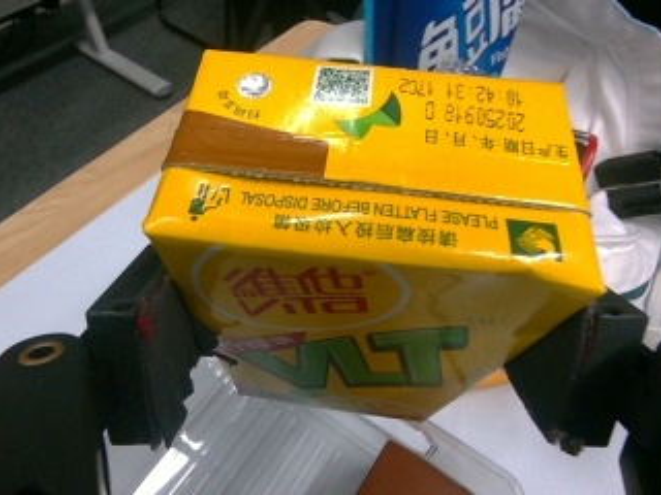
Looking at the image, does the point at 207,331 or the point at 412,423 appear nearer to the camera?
the point at 207,331

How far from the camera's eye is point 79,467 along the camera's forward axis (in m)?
0.047

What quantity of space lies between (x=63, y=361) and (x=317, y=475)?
0.693 ft

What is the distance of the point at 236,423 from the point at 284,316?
20.0 centimetres

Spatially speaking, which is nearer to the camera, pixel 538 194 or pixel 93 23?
pixel 538 194

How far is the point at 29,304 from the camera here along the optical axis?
0.980ft

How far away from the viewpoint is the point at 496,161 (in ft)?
0.235

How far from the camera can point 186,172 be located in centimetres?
6.8

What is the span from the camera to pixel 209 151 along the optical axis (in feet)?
0.229

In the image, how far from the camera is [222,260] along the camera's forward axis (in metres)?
0.068

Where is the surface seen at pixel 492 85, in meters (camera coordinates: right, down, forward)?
(0.028, -0.028, 0.079)

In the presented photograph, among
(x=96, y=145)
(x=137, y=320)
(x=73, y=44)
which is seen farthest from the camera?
(x=73, y=44)

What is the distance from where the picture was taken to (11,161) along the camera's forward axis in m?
1.275

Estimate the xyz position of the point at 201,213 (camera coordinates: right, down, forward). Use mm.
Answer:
(-19, -5, 65)

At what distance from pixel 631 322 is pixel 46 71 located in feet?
6.408

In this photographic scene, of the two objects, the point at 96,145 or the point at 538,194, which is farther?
the point at 96,145

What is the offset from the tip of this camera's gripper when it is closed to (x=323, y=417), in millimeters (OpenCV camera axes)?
(-7, 97, 148)

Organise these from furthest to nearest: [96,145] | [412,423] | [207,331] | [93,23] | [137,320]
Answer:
1. [93,23]
2. [96,145]
3. [412,423]
4. [207,331]
5. [137,320]

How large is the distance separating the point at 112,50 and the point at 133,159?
4.763 ft

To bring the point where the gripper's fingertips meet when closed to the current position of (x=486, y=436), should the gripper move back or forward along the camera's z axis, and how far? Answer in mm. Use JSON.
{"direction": "forward", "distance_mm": 146}

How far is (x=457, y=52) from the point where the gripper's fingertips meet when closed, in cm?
18.0

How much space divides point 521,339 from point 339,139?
4.8cm

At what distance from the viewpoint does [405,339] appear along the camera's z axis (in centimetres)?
8.7

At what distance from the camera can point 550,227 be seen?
66 millimetres

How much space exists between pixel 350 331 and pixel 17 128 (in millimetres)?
1676

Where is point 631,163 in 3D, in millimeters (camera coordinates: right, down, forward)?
(212, -59, 330)

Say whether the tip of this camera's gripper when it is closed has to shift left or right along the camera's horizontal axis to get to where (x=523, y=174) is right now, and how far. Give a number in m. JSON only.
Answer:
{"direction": "right", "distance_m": 0.027}
